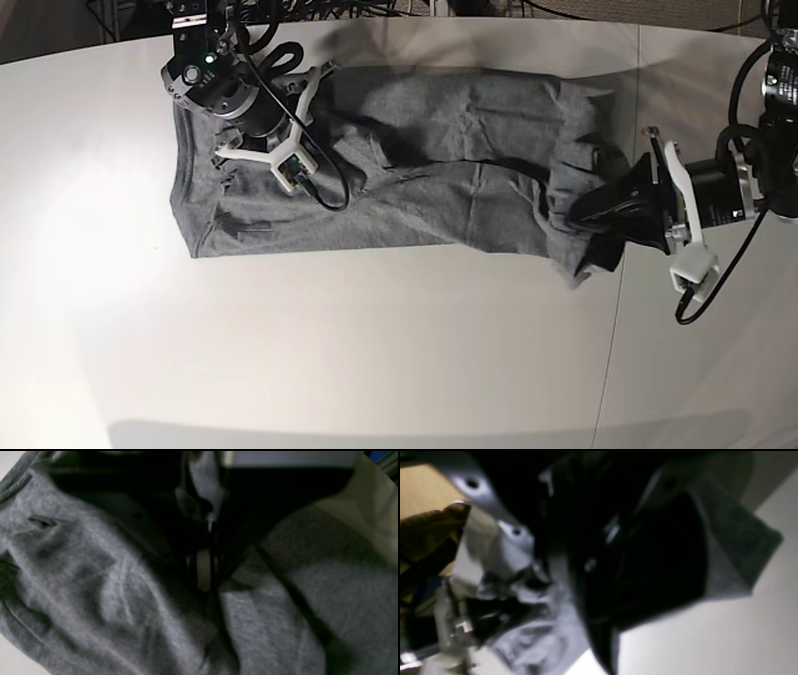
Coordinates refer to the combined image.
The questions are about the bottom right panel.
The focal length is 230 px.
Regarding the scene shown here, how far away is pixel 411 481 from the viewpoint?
4.669 ft

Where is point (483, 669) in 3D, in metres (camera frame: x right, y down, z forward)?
(-0.264, 0.242, 0.542)

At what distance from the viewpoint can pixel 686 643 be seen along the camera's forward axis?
1.099 ft

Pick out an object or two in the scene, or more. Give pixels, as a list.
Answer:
- T-shirt (739, 550)

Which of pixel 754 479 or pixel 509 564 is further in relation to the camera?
pixel 509 564

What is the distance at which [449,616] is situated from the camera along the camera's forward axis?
1.064ft

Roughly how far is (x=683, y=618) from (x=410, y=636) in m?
0.36

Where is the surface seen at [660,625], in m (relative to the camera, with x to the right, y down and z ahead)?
(0.082, 0.084, 0.337)

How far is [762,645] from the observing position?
0.30 meters

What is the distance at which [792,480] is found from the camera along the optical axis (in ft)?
0.75

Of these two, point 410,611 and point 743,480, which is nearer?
point 743,480

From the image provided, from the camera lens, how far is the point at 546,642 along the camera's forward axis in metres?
0.40

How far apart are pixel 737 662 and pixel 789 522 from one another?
17.5 centimetres

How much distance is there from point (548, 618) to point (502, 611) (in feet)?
0.25

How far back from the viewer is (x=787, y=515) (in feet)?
0.79

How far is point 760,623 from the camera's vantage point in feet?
0.95

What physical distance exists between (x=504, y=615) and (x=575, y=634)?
4.82 inches
